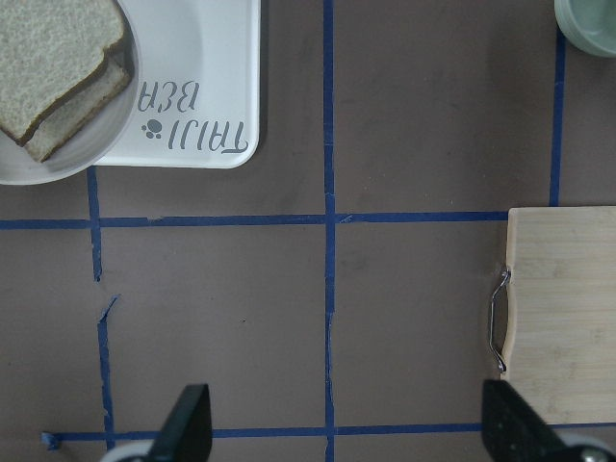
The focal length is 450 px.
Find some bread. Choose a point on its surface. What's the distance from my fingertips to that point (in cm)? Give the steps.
Where the fingertips would meet: pixel (343, 395), depth ≈ 16.0 cm
Bread: pixel (75, 113), depth ≈ 34.8 cm
Forward = object depth − fingertip depth = 34.8 − 16.0 = 18.8 cm
Right of the fingertips ≈ -19.7 cm
Down from the fingertips ≈ -15.0 cm
Total distance = √(forward² + right² + down²) = √(18.8² + (-19.7)² + (-15.0)²) = 31.1 cm
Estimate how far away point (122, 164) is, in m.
0.449
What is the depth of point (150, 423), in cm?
49.0
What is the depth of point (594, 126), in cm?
46.2
